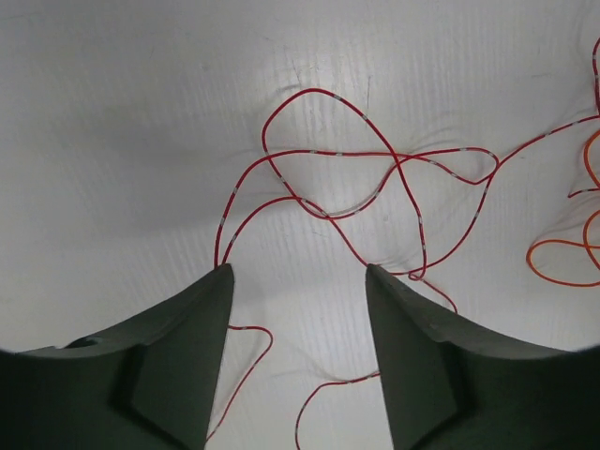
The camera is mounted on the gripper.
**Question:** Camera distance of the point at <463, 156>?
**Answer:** The point at <463, 156> sits about 192 mm away.

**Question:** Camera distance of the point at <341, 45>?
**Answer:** The point at <341, 45> sits about 163 mm away.

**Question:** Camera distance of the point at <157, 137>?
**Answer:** The point at <157, 137> sits about 166 mm away.

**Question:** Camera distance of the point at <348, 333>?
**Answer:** The point at <348, 333> sits about 226 mm away.

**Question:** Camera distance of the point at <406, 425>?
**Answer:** The point at <406, 425> sits about 90 mm away.

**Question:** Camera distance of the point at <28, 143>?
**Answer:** The point at <28, 143> sits about 159 mm away.

